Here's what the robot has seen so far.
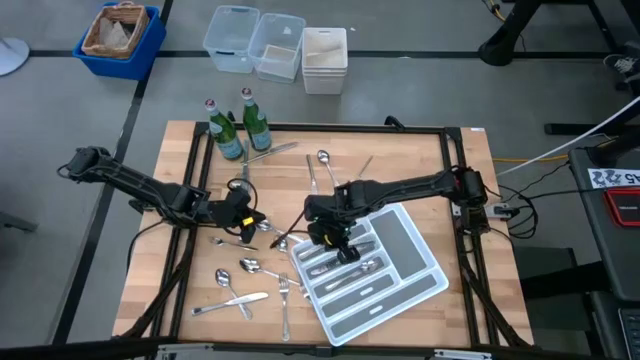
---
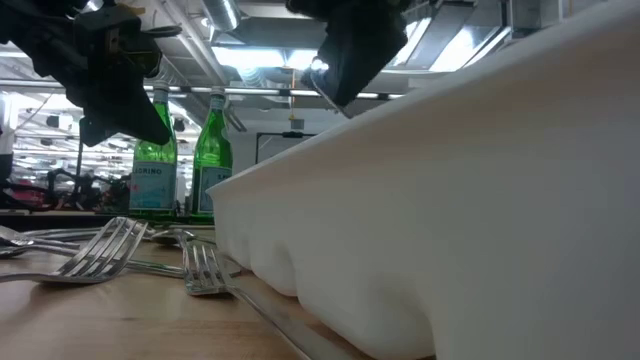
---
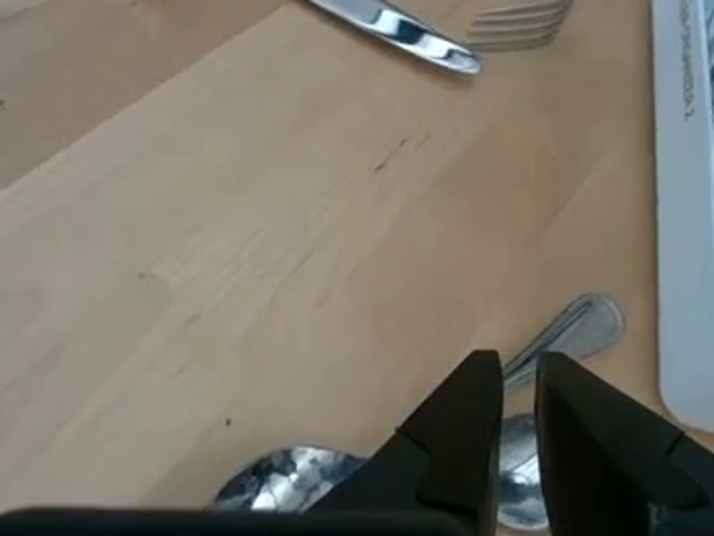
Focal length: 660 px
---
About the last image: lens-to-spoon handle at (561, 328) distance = 245 millimeters
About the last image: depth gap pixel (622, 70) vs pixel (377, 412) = 105 millimeters
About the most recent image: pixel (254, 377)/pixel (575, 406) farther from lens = Pixel (254, 377)
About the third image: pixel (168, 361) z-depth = 204 millimeters
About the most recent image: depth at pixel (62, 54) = 237 millimeters
